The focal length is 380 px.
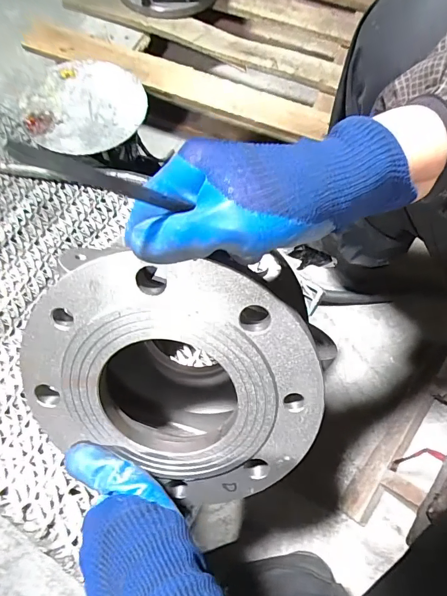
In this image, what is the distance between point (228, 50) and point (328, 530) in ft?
2.845

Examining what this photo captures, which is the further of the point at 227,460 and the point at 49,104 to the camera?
the point at 49,104

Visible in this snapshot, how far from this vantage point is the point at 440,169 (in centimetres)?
21.6

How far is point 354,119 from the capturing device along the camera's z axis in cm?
20.4

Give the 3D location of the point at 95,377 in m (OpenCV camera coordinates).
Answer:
(-0.090, 0.056, 0.267)

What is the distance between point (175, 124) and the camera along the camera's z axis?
799 millimetres

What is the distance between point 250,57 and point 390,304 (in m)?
0.538

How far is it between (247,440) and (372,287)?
482 millimetres

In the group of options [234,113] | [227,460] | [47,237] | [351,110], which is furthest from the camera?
[234,113]

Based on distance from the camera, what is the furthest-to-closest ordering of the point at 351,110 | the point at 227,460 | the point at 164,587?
the point at 351,110 → the point at 227,460 → the point at 164,587

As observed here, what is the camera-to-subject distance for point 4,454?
39.6cm

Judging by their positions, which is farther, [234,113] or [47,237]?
[234,113]

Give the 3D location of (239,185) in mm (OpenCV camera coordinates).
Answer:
(7, -54, 182)

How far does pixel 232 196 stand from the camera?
181mm

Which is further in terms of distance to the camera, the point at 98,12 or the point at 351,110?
the point at 98,12

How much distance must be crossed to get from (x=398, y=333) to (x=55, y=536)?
0.587 meters

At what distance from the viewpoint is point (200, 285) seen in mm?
231

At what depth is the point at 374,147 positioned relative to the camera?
0.626 feet

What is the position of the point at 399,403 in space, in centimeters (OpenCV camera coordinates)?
(28.8, 17.3, 62.1)

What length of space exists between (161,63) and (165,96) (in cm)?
5.1

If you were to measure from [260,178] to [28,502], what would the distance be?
388mm

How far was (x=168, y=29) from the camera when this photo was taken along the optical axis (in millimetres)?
720

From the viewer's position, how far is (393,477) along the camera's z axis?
54.9 cm
